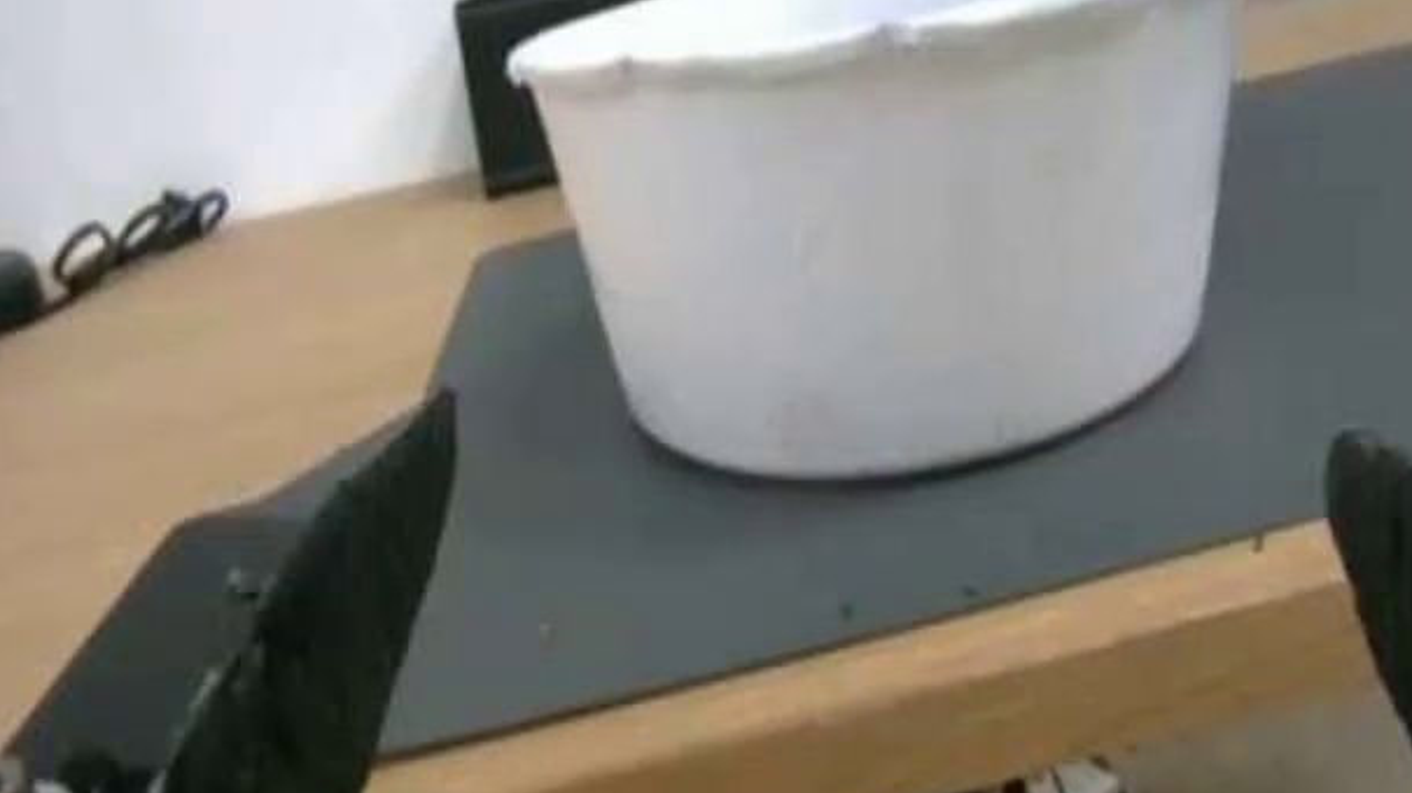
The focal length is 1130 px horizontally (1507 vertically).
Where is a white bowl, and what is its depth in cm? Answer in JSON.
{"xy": [890, 185], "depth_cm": 26.9}
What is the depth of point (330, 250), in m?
0.692
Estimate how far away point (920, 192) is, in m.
0.270
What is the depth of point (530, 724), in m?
0.250
